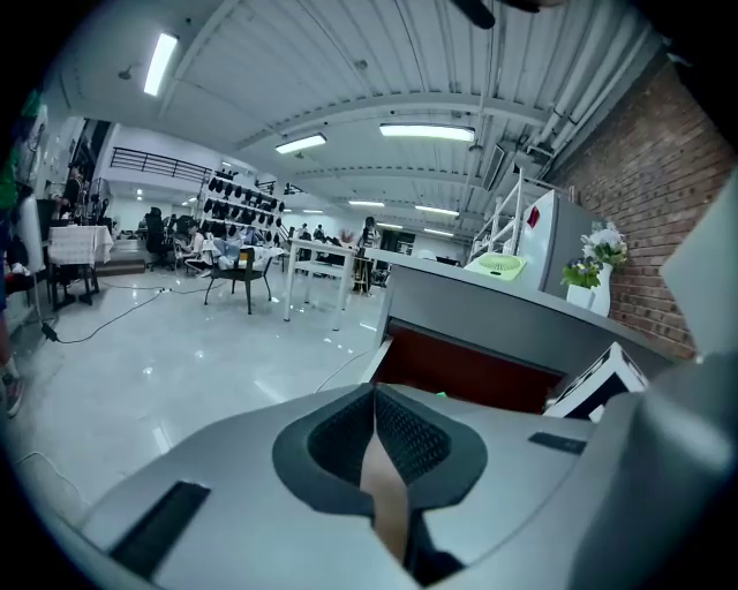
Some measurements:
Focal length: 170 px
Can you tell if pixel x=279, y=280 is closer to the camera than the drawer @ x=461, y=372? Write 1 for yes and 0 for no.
0
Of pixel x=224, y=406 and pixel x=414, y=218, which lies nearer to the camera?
pixel x=224, y=406
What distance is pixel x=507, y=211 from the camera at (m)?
1.86 metres
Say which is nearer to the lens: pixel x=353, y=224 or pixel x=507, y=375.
pixel x=507, y=375
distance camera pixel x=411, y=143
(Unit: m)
2.33 metres
